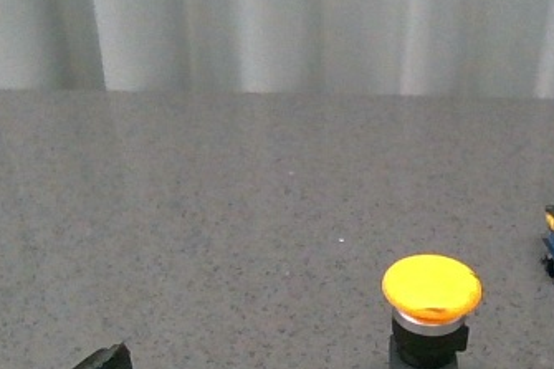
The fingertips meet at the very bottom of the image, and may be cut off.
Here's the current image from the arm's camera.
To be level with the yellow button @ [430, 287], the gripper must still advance 13 cm.
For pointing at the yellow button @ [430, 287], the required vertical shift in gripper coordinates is down.
